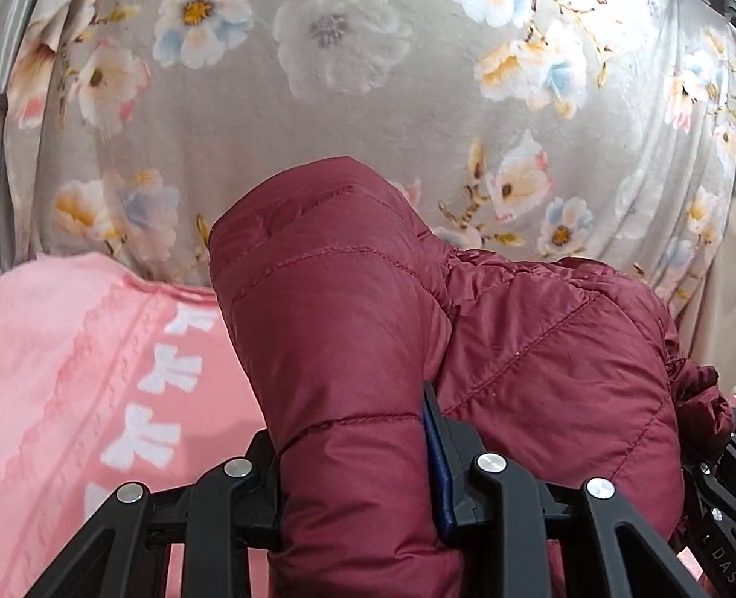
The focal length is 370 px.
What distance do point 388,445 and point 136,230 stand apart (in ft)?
2.349

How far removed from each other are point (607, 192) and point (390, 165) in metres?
0.566

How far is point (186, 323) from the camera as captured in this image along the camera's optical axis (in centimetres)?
62.2

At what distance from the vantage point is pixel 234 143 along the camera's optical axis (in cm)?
55.1

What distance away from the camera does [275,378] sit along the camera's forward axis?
8.7 centimetres

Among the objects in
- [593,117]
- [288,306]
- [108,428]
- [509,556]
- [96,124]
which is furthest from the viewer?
[593,117]

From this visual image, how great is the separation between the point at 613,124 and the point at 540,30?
299mm

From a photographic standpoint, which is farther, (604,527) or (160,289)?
(160,289)

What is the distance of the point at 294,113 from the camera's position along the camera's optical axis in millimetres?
539

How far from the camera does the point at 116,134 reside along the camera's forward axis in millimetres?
494

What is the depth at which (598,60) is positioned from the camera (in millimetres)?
585

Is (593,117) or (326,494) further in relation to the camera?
(593,117)

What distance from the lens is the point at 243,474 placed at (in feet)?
0.217

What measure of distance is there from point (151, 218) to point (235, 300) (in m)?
0.622

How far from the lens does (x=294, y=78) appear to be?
50.8 cm

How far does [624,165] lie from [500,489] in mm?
973

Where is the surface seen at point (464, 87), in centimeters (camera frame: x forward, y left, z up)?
(56.9, -17.3, 37.5)

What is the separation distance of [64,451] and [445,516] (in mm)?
493

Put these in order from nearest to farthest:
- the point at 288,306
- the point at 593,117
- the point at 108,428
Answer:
1. the point at 288,306
2. the point at 108,428
3. the point at 593,117

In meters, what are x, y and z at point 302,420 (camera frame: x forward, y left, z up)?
(0.076, 0.014, -0.026)

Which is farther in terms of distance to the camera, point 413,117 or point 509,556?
point 413,117

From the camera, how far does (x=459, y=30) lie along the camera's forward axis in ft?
1.656

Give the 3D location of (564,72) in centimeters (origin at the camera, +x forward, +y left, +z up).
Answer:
(58.7, -41.2, 47.2)
